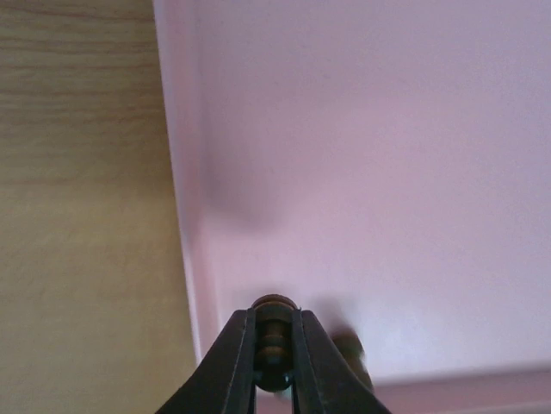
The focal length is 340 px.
### Camera distance of the pink tray at [387, 172]?
12.4 cm

### Please determine how far apart pixel [477, 123] and the pink tray at [387, 172] are.
3.7 cm

### what's the real distance pixel [429, 108] to pixel [87, 161]
12.1 cm

### From where the camera stands, is pixel [526, 147] or pixel [23, 16] closer?
Pixel [23, 16]

### From the camera, how far is pixel [429, 108]?
11.9 cm

### Depth of pixel [87, 161] from the viewer?
11.5 cm

### What depth would a depth sensor at the camera report for pixel [477, 123]?
12.2 cm

### How far is it from pixel [126, 40] over to pixel [526, 147]?
14.8 cm

